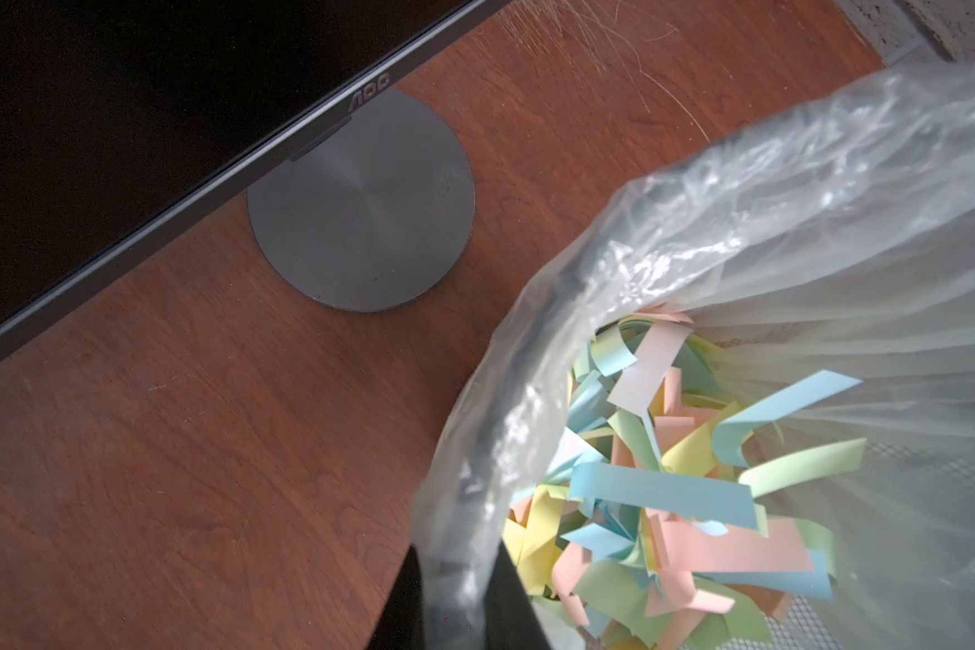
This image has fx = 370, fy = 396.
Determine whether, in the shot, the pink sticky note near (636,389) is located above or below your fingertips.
above
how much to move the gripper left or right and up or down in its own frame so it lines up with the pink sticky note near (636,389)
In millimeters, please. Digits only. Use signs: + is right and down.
94, 34
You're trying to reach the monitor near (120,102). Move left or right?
left
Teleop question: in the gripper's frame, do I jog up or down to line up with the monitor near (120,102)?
up
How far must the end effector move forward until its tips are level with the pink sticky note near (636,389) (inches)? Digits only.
4.0
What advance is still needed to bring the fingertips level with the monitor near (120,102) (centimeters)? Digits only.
7.3
